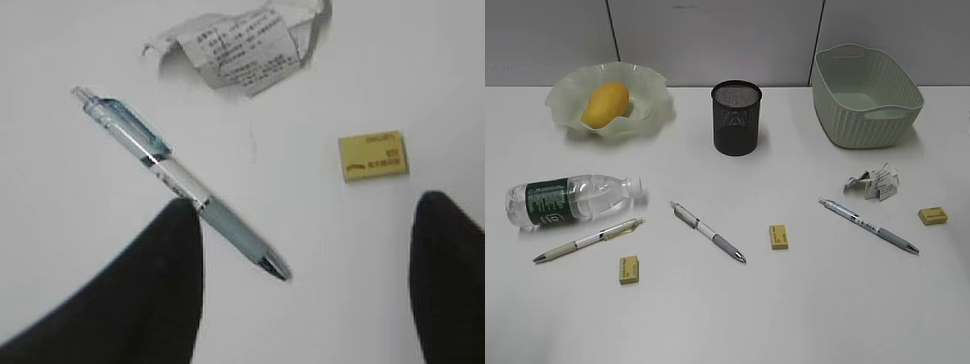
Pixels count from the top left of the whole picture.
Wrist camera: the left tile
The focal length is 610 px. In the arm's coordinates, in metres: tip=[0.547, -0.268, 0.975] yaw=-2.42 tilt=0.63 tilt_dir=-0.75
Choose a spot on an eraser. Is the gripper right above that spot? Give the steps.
Eraser: at (374, 156)
Spot straight below the gripper: (328, 240)
Gap right in the picture ≈ 0.024 m
Gap up in the picture ≈ 0.040 m
Picture right, in the arm's axes = (cos(yaw), sin(yaw)) = (cos(-2.42), sin(-2.42)) = (-0.751, -0.661)
Picture up, in the arm's axes = (-sin(yaw), cos(yaw)) = (0.661, -0.751)
Move = gap right · picture right + gap up · picture up = 0.024 · (-0.751, -0.661) + 0.040 · (0.661, -0.751) = (0.008, -0.046) m
New position = tip + move = (0.547, -0.268) + (0.008, -0.046) = (0.555, -0.314) m
Distance to move = √(0.008² + (-0.046)²) = 0.047 m
Lined up (within 0.02 m)? 0.047 ≥ 0.02, so no
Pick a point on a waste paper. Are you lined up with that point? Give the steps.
Waste paper: at (239, 43)
Spot straight below the gripper: (328, 240)
Gap right in the picture ≈ -0.041 m
Gap up in the picture ≈ 0.093 m
Picture right, in the arm's axes = (cos(yaw), sin(yaw)) = (cos(-2.42), sin(-2.42)) = (-0.751, -0.661)
Picture up, in the arm's axes = (-sin(yaw), cos(yaw)) = (0.661, -0.751)
Move = gap right · picture right + gap up · picture up = -0.041 · (-0.751, -0.661) + 0.093 · (0.661, -0.751) = (0.092, -0.043) m
New position = tip + move = (0.547, -0.268) + (0.092, -0.043) = (0.639, -0.311) m
Distance to move = √(0.092² + (-0.043)²) = 0.102 m
Lined up (within 0.02 m)? 0.102 ≥ 0.02, so no
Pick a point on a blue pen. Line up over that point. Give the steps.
Blue pen: at (181, 186)
Spot straight below the gripper: (328, 240)
Gap right in the picture ≈ -0.074 m
Gap up in the picture ≈ 0.026 m
Picture right, in the arm's axes = (cos(yaw), sin(yaw)) = (cos(-2.42), sin(-2.42)) = (-0.751, -0.661)
Picture up, in the arm's axes = (-sin(yaw), cos(yaw)) = (0.661, -0.751)
Move = gap right · picture right + gap up · picture up = -0.074 · (-0.751, -0.661) + 0.026 · (0.661, -0.751) = (0.073, 0.029) m
New position = tip + move = (0.547, -0.268) + (0.073, 0.029) = (0.620, -0.239) m
Distance to move = √(0.073² + 0.029²) = 0.079 m
Lined up before the move (within 0.02 m)? 0.079 ≥ 0.02, so no
